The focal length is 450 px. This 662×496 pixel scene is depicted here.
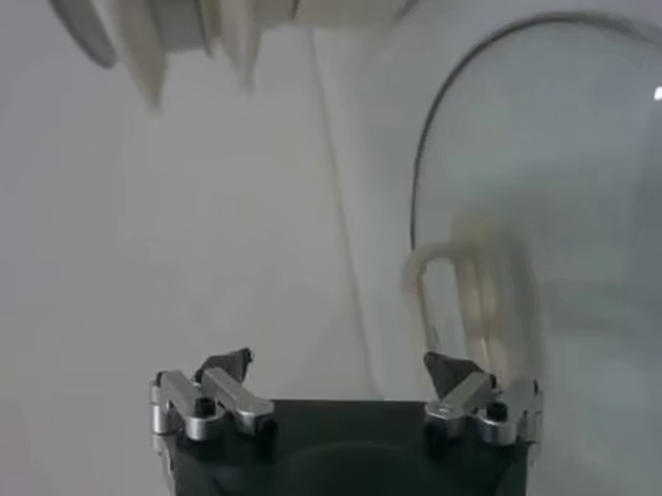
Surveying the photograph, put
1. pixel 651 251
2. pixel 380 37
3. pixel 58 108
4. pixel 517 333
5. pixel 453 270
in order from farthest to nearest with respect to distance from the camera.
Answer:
1. pixel 58 108
2. pixel 380 37
3. pixel 453 270
4. pixel 517 333
5. pixel 651 251

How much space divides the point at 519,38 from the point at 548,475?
0.26m

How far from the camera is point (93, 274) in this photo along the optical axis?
57.1 cm

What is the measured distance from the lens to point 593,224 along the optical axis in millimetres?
208

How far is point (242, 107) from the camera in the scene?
585 mm

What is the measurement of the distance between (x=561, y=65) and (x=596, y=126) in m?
0.04

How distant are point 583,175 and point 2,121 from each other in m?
0.64

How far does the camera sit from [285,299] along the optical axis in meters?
0.60

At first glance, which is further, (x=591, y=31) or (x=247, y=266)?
(x=247, y=266)

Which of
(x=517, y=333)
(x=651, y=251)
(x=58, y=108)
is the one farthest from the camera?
(x=58, y=108)

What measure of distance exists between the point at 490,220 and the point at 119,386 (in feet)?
1.73

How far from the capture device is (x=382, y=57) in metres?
0.40

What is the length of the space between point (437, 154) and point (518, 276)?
0.370ft

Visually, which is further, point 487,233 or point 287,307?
point 287,307

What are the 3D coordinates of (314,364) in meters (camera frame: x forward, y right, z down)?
(0.615, -0.023, 0.162)

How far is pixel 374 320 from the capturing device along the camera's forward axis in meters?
0.56

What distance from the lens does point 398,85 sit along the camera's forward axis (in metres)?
0.38

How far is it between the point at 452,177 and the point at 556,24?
125mm

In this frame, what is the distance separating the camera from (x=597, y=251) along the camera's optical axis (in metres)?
0.21

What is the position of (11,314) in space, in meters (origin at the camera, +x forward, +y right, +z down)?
(0.561, -0.415, 0.087)

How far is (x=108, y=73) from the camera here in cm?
55.9

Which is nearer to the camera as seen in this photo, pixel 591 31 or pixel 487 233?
pixel 591 31

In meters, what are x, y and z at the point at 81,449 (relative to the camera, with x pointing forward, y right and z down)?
(0.583, -0.337, 0.272)
